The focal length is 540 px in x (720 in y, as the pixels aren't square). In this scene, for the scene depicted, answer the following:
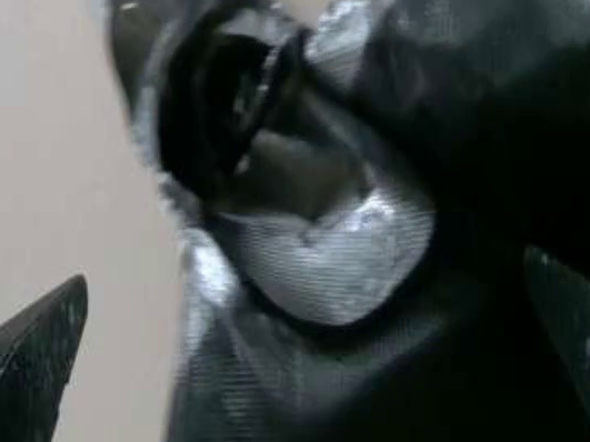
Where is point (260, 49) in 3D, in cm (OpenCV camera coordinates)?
(-0.8, -3.0, 12.5)

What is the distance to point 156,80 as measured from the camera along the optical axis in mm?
131

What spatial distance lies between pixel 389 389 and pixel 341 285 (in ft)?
0.06

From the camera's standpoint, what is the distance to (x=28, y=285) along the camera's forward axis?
0.759 ft

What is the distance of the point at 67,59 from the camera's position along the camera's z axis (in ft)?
0.65

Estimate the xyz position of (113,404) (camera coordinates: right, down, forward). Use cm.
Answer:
(-7.3, 5.5, 21.2)

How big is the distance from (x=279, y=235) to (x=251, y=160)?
16mm

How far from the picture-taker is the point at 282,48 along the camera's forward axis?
0.399 feet

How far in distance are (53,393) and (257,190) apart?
0.05m

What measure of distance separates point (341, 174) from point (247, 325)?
1.26 inches

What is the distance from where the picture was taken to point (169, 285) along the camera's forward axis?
0.19 m

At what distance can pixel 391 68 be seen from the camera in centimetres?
10.2

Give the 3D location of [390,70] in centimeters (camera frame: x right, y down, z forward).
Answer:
(1.8, -2.1, 10.3)

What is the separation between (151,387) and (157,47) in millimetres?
105

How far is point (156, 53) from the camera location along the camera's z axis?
5.23 inches

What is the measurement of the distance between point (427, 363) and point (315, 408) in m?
0.02

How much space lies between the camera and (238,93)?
0.418 ft

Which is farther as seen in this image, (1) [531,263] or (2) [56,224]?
(2) [56,224]

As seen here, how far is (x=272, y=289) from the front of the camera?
0.12 metres

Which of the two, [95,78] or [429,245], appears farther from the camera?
[95,78]

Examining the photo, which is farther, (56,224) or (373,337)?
(56,224)
